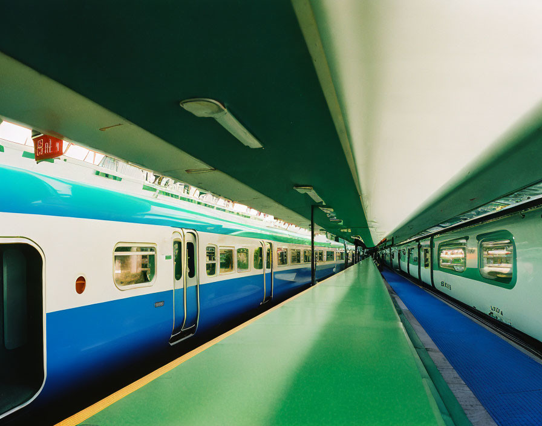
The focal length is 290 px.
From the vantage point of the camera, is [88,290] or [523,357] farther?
[523,357]

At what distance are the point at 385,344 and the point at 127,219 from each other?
311 centimetres

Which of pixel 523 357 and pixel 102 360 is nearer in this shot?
pixel 102 360

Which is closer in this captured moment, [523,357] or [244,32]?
[244,32]

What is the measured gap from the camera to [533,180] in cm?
371

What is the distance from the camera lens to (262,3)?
3.92 feet

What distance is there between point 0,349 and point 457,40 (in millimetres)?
4121

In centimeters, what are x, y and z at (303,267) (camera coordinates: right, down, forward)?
(123, 208, 1109)

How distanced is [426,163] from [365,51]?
2169 millimetres

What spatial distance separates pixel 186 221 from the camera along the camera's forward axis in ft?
15.4

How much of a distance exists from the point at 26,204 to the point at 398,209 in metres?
6.57

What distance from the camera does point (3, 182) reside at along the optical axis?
8.05 ft

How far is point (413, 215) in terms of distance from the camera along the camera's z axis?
719cm

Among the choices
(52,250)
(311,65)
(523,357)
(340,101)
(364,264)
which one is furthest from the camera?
(364,264)

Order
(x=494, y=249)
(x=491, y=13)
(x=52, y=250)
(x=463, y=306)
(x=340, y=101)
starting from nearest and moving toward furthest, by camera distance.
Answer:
(x=491, y=13) → (x=340, y=101) → (x=52, y=250) → (x=494, y=249) → (x=463, y=306)

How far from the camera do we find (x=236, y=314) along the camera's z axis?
19.7ft

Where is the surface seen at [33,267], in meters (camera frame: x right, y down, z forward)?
(-2.18, 0.50, 2.69)

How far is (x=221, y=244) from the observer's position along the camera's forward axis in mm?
5637

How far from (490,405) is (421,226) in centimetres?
718

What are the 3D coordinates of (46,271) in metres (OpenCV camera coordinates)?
(-2.02, 0.53, 2.63)

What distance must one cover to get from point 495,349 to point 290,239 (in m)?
6.08

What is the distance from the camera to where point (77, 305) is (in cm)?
287

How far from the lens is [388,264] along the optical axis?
3878cm
